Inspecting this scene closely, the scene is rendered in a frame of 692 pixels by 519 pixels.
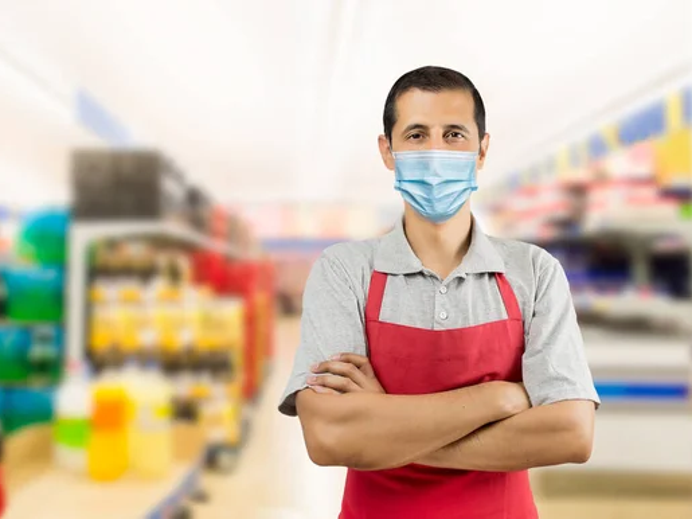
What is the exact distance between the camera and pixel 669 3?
16.5ft

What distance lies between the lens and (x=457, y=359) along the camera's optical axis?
3.49ft

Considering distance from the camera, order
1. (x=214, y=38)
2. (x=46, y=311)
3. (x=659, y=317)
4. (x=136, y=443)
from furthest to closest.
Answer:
(x=214, y=38) → (x=659, y=317) → (x=46, y=311) → (x=136, y=443)

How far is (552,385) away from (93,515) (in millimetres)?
1185

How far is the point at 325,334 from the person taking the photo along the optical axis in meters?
1.08

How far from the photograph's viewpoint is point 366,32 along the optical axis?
5.57 metres

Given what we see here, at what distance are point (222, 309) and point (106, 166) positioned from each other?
1.28m

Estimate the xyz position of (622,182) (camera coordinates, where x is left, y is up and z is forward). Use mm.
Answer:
(-1584, 442, 3795)

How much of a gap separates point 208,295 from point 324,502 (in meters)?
1.87

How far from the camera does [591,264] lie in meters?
3.93

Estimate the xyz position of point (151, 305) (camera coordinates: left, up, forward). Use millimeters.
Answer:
(911, -217, 3055)

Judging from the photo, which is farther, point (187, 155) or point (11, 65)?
point (187, 155)

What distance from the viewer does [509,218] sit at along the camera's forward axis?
12.8 ft

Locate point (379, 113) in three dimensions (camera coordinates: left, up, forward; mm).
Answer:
(-78, 339, 1532)

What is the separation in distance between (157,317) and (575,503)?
234cm

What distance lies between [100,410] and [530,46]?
4867 mm

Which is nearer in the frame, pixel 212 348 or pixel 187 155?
pixel 212 348

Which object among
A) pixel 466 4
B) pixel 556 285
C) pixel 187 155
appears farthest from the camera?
pixel 187 155

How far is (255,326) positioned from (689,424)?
351 centimetres

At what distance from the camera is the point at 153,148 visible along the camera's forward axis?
2875 mm

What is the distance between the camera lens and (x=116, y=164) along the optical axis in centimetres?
284

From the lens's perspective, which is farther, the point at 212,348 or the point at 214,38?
the point at 214,38

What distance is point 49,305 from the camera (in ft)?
7.87
